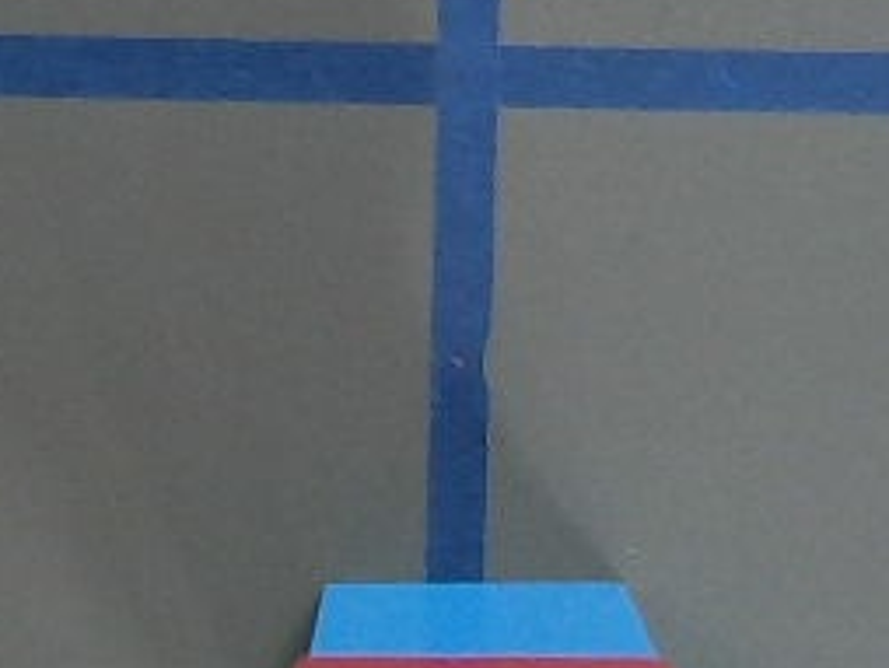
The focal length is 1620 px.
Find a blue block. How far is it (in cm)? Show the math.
Pixel: (372, 620)
Opposite edges: (320, 620), (642, 620)
Span in the image = 642 − 320 = 322 px
True span ≈ 4.9 cm
Distance = focal length × true span / span in the image = 1620 × 4.9 / 322 = 24.7 cm
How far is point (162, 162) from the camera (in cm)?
26.5
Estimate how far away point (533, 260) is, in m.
0.27
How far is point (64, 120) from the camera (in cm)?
26.4
